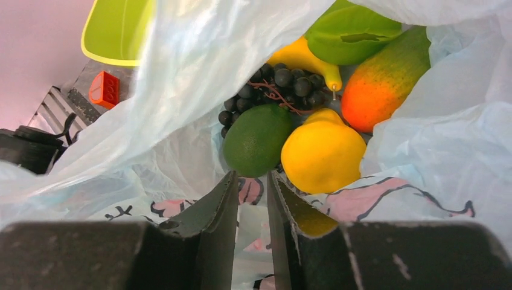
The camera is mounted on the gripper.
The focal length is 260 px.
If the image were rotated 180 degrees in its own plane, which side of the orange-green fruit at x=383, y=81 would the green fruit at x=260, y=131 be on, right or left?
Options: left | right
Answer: right
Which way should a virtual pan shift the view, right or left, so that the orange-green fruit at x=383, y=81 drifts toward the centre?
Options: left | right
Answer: right
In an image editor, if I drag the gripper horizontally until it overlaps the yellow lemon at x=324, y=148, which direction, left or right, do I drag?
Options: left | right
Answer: right
